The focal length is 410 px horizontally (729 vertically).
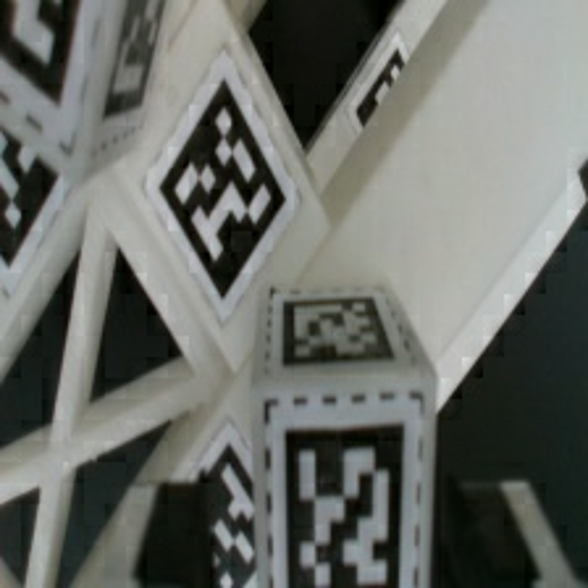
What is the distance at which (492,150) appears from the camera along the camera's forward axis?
9.6 centimetres

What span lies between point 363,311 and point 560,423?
19.4 cm

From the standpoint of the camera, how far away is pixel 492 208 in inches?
3.85

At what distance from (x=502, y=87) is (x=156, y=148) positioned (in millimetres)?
78

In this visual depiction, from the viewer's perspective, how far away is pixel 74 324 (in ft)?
0.354

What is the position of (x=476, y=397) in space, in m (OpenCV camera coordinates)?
(0.096, 0.033, 0.224)

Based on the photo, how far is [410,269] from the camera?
99mm

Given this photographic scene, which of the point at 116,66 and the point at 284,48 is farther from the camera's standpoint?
the point at 284,48

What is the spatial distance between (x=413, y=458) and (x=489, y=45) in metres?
0.055

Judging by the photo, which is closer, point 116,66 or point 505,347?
point 116,66

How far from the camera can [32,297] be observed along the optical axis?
105 mm

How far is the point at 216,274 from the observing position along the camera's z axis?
99mm

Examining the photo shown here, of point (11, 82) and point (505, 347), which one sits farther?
point (505, 347)

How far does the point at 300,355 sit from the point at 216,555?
5.2 centimetres

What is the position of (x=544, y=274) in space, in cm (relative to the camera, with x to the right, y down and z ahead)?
(12.7, -0.5, 21.5)

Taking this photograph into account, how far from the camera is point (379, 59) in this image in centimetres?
16.5

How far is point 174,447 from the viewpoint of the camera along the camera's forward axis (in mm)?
115

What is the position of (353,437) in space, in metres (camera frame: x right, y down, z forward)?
(0.009, 0.014, 0.072)

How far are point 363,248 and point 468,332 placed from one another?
0.338 ft

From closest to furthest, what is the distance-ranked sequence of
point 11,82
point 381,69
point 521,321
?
point 11,82 < point 381,69 < point 521,321

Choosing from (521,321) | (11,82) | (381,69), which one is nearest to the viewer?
(11,82)

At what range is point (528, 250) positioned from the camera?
0.178 metres

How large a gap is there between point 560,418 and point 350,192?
189mm
